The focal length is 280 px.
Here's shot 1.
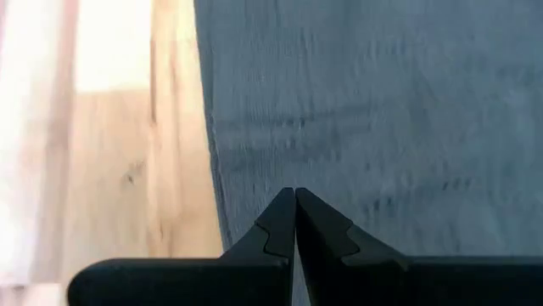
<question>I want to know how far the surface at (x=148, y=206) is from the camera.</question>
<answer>141mm.</answer>
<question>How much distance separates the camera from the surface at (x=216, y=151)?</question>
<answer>141mm.</answer>
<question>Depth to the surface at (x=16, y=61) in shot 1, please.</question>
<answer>158mm.</answer>
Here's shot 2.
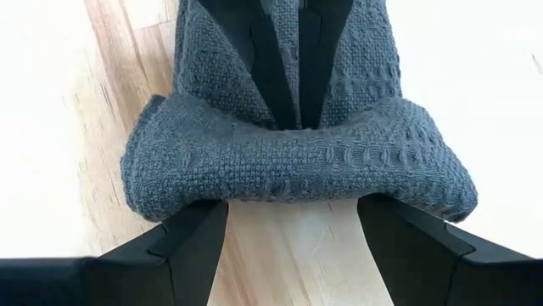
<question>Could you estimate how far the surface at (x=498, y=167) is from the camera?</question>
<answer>143mm.</answer>
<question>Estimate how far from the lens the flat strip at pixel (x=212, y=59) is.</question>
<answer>109mm.</answer>
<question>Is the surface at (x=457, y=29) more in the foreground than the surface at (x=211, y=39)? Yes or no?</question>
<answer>No.</answer>
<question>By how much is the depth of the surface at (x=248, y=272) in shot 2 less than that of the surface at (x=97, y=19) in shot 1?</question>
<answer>37mm.</answer>
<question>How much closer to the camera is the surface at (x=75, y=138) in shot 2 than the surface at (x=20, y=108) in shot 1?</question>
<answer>22mm.</answer>
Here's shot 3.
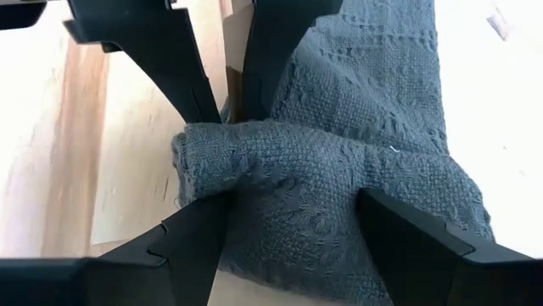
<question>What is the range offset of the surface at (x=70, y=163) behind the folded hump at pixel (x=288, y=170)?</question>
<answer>36mm.</answer>
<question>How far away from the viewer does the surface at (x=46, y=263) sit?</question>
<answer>34mm.</answer>
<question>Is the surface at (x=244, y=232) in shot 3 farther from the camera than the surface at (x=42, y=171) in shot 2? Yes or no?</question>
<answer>No.</answer>
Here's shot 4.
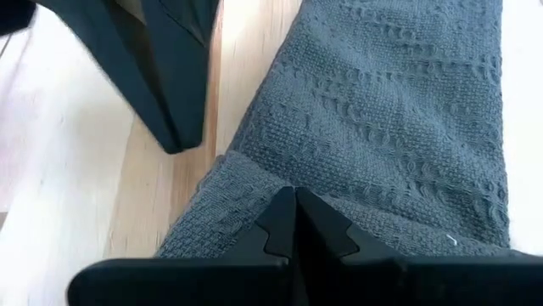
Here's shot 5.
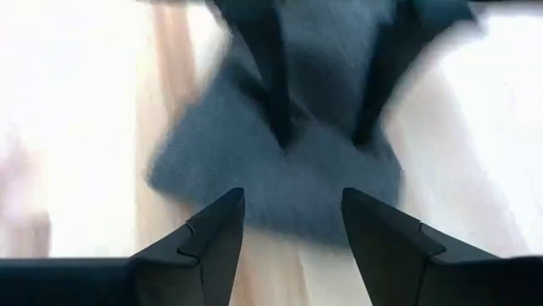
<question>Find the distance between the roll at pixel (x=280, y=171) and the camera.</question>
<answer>162mm.</answer>
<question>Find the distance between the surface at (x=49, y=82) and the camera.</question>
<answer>182mm.</answer>
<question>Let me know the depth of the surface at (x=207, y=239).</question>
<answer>64mm.</answer>
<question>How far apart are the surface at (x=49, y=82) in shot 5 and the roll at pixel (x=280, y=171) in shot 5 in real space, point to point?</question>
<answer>165mm.</answer>
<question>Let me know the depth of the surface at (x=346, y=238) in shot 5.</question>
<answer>156mm.</answer>
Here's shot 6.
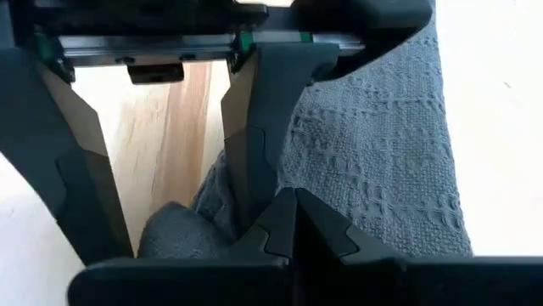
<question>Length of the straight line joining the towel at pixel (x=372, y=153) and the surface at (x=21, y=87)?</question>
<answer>132mm.</answer>
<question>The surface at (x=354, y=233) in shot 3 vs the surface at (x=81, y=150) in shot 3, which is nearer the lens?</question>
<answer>The surface at (x=354, y=233) in shot 3.</answer>
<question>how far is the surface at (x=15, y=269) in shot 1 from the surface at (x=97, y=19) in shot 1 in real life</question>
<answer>140mm.</answer>
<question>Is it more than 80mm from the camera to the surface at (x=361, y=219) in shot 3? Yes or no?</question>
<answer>Yes.</answer>
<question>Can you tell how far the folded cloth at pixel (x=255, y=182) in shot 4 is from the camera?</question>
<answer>114mm.</answer>
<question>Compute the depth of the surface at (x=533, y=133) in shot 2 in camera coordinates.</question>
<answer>150mm.</answer>
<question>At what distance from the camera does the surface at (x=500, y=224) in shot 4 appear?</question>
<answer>110mm.</answer>
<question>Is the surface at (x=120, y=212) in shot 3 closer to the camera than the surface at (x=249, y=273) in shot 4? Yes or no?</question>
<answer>No.</answer>
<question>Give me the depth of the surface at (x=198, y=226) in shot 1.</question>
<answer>138mm.</answer>
